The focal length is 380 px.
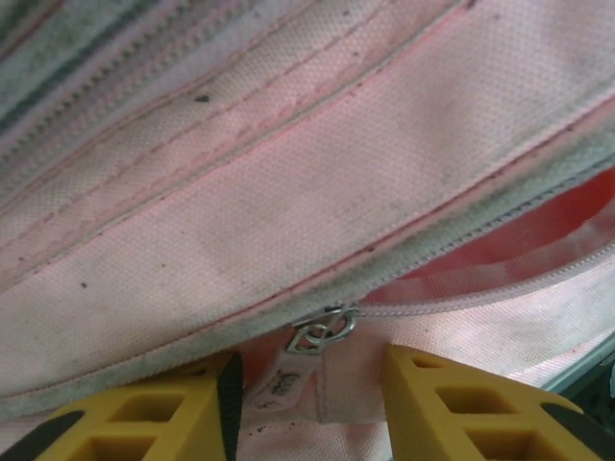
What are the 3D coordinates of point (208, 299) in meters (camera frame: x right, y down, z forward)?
(-0.017, 0.012, 0.066)

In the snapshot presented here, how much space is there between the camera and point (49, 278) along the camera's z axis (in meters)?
0.064

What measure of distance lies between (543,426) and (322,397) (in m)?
0.055

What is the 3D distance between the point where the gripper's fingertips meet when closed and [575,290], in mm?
73

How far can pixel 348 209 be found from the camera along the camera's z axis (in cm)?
6.0

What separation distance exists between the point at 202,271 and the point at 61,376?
0.036 metres

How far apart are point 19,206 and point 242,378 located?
62mm

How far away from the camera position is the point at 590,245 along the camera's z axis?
9.4cm

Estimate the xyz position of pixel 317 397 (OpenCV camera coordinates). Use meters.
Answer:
(0.004, 0.045, 0.099)

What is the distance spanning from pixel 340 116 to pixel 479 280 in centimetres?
5.7

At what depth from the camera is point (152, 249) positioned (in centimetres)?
6.3

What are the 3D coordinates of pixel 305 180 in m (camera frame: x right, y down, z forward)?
(0.000, -0.008, 0.060)

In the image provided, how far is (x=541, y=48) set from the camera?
5.3cm

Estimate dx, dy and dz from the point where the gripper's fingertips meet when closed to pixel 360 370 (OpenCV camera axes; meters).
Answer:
(0.014, 0.002, 0.001)

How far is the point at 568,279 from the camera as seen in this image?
9.4cm

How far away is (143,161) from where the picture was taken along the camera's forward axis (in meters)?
0.060

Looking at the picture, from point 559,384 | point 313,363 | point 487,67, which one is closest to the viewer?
point 487,67

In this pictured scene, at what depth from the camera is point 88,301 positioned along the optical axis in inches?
2.59

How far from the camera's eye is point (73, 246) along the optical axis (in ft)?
0.205

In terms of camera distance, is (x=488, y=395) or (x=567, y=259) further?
(x=567, y=259)

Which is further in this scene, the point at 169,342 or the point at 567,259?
the point at 567,259

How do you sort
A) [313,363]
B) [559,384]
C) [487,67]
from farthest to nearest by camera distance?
1. [559,384]
2. [313,363]
3. [487,67]

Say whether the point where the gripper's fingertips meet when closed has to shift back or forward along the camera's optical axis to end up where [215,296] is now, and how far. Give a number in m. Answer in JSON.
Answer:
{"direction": "back", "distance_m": 0.028}

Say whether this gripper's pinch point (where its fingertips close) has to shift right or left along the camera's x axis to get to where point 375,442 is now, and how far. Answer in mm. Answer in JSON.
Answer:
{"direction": "right", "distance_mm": 21}

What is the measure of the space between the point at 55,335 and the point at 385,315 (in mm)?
67

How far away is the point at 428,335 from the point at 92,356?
0.073 m
